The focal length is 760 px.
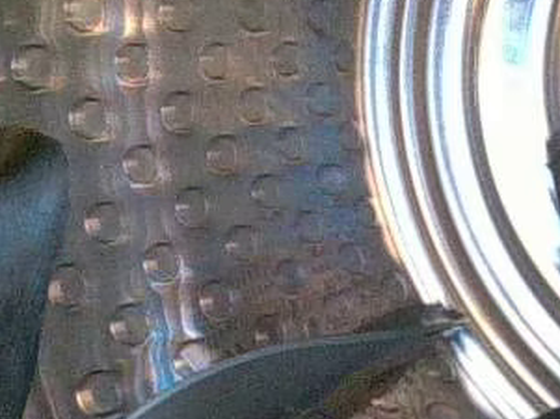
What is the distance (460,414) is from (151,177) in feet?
0.834

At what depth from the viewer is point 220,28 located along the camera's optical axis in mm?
445

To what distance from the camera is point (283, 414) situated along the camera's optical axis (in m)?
0.428

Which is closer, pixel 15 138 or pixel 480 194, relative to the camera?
pixel 15 138

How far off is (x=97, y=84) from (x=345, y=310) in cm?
20.9

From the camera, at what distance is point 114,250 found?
1.274 feet

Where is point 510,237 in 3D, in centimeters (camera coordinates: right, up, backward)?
(15.6, -1.8, -52.1)

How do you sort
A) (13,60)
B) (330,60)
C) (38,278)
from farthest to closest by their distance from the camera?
(330,60) > (13,60) > (38,278)

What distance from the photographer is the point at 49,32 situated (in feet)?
1.151

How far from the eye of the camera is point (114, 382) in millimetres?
368

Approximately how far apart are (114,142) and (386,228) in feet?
0.687

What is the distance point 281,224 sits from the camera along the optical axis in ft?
1.561

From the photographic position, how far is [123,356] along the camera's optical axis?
14.80 inches

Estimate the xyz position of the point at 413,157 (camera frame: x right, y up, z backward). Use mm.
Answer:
(91, 36, -520)

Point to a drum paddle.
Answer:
(253, 391)

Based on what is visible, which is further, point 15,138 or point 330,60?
point 330,60

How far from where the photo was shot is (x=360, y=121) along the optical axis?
514mm

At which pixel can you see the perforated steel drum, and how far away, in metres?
(200, 28), 0.434 metres

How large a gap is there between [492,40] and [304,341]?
0.245 m
